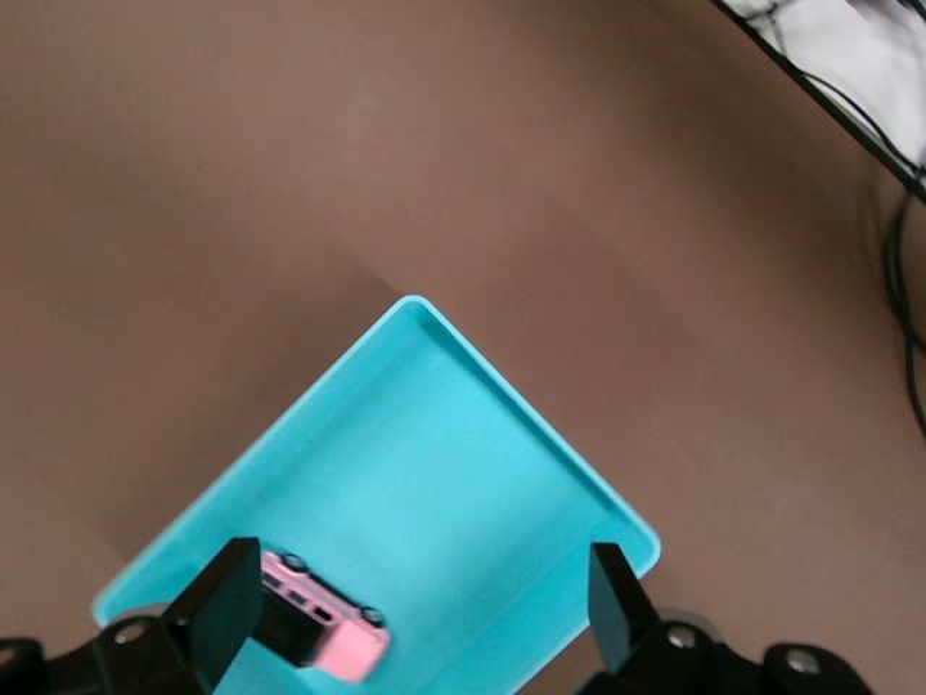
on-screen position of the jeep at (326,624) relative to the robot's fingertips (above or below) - below
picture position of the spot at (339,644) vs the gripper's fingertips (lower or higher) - lower
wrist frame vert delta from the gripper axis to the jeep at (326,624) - down by 0.18 m
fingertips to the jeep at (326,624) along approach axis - 0.24 m
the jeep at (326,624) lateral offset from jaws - left by 0.09 m
